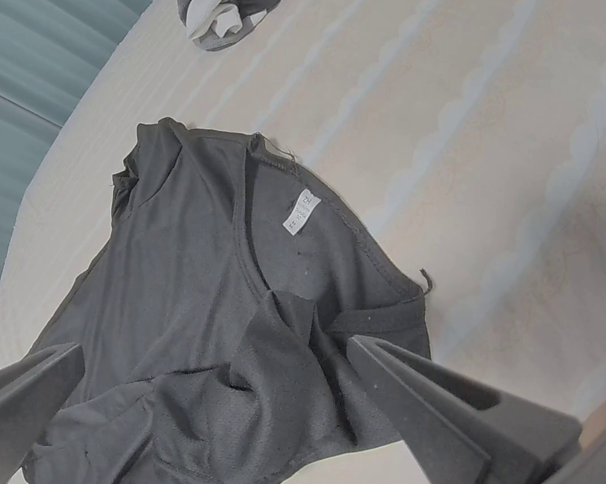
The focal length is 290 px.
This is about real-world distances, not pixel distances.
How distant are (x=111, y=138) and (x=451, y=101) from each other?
589mm

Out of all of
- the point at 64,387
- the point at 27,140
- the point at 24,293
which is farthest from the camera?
the point at 27,140

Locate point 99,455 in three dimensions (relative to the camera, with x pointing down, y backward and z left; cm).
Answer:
(24.0, -22.8, 19.2)

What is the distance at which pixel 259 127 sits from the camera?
10.44 inches

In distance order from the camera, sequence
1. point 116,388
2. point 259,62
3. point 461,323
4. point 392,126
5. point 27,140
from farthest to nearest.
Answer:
point 27,140, point 259,62, point 116,388, point 392,126, point 461,323

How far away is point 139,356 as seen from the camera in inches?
9.66

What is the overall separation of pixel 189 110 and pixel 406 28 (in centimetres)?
27.5

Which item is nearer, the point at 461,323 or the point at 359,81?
the point at 461,323

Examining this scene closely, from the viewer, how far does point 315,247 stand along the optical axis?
0.643 ft

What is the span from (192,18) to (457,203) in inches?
15.25

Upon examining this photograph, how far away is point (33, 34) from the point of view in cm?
78.2

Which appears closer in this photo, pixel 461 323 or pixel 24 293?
pixel 461 323

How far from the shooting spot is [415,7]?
20.8cm

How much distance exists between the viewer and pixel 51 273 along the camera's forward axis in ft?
1.472

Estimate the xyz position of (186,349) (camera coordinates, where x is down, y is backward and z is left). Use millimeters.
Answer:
(90, -221, 89)

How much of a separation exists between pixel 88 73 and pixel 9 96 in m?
0.481

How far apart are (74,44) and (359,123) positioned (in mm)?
1627

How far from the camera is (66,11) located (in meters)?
0.813

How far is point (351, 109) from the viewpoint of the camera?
0.218 metres

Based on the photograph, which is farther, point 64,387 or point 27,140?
point 27,140

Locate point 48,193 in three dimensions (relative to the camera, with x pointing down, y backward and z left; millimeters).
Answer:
(-138, -696, 806)

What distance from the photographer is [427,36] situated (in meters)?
0.198

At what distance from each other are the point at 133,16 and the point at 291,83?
1.475m
